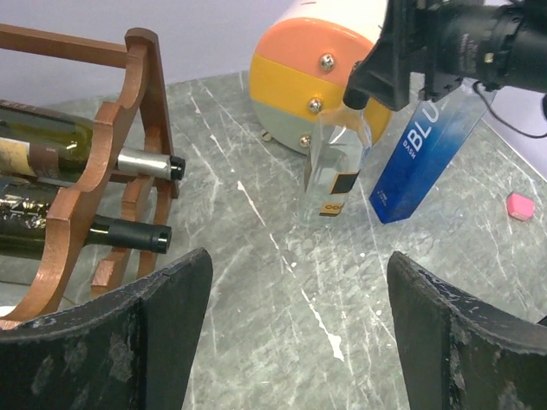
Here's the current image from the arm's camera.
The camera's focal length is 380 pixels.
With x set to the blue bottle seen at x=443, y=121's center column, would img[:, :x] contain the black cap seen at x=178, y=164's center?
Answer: yes
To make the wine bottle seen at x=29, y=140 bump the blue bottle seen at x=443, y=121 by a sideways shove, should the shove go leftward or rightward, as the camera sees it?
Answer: rightward
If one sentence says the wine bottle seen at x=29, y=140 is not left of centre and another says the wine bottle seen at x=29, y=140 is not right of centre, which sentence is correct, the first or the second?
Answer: the second
